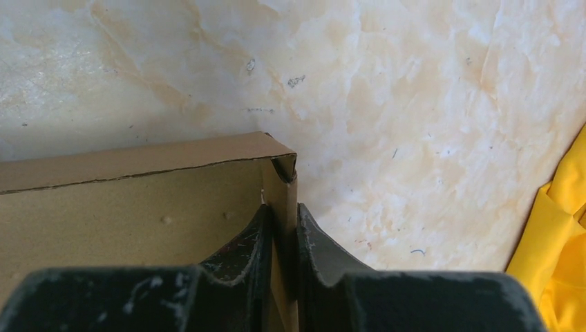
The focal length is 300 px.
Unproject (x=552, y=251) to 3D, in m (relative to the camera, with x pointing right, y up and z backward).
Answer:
(0.267, -0.086, -0.304)

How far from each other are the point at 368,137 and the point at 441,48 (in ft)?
0.246

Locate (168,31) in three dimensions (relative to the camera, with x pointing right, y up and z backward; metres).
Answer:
(-0.052, 0.057, -0.124)

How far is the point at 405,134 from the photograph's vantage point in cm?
20.3

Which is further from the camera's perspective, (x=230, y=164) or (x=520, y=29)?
(x=520, y=29)

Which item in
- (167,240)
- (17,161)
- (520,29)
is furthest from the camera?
(520,29)

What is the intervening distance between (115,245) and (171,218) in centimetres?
2.7

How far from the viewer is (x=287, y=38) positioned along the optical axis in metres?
0.146

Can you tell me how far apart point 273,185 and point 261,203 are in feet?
0.100

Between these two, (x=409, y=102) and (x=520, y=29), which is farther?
(x=520, y=29)

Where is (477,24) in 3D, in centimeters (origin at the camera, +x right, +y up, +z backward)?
(12.4, 9.6, -19.8)

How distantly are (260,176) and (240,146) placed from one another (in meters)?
0.026

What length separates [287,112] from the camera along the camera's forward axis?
15.9 centimetres

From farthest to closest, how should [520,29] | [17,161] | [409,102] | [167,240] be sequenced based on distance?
1. [520,29]
2. [409,102]
3. [167,240]
4. [17,161]

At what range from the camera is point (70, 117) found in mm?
119

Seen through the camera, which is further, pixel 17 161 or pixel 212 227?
pixel 212 227

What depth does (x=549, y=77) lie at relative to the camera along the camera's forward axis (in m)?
0.257

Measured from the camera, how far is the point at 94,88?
0.391 feet

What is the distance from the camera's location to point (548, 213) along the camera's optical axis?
0.992 feet

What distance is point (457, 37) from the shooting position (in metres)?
0.195

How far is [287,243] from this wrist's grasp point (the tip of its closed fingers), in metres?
0.030

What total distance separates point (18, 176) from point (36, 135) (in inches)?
0.73

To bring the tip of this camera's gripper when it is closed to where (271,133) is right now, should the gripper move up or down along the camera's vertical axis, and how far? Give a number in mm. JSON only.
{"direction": "up", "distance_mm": 39}

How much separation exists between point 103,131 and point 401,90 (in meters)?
0.165

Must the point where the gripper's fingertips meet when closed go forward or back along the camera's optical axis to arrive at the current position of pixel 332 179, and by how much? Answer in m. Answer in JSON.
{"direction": "forward", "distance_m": 0.039}

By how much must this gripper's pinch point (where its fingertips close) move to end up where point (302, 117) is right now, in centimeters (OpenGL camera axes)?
(0.9, 4.8, -1.5)

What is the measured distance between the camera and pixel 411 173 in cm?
21.9
